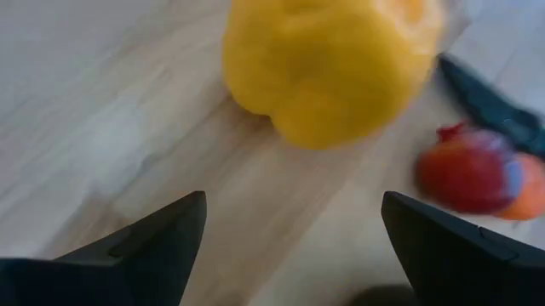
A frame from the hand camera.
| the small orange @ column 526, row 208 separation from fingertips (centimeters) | 14.6 |
